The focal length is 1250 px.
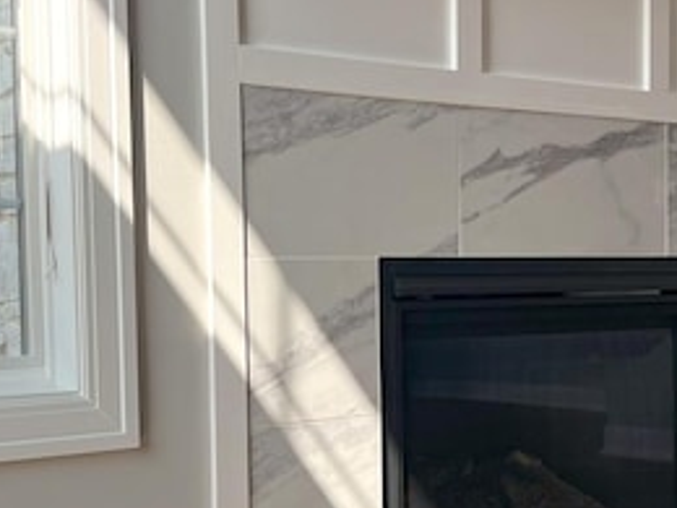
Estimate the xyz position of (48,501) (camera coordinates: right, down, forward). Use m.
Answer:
(-0.57, 0.49, 2.46)

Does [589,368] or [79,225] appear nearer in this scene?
[79,225]

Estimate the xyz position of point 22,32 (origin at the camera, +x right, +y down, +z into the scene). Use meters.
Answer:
(-0.64, -0.45, 2.59)

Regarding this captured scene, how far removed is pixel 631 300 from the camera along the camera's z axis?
3.40 metres

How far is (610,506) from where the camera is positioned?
3.44 meters

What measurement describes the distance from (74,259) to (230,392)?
0.44m

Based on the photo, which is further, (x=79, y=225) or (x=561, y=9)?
(x=561, y=9)

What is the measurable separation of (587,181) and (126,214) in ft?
4.34

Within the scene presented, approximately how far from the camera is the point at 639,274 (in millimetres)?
3400

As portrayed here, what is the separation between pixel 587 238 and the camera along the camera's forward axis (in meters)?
3.30

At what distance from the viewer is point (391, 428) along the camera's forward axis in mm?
2931

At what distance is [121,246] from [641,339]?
1.63 m

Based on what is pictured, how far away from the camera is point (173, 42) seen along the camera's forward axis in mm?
2648

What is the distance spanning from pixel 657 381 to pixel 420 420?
2.86 ft

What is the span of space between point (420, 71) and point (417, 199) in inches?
11.8

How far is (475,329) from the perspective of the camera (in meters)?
3.14

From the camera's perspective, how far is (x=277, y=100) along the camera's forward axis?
276 centimetres

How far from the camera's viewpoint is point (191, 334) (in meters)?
2.65

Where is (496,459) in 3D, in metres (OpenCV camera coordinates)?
(0.41, 0.54, 3.22)

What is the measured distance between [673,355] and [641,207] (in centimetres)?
46

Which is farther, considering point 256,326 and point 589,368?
point 589,368
